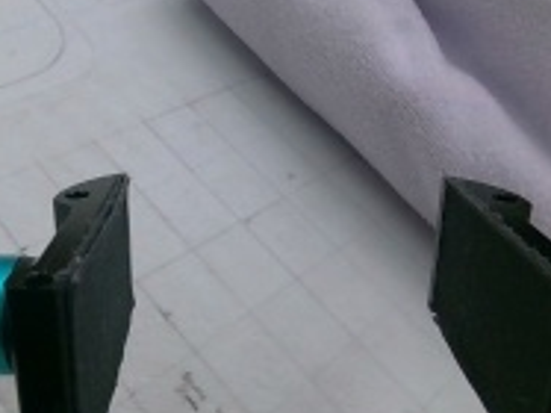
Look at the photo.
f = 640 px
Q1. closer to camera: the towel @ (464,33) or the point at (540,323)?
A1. The point at (540,323)

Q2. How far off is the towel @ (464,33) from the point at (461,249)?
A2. 5.3 inches

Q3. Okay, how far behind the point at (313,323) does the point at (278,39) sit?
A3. 1.7 inches

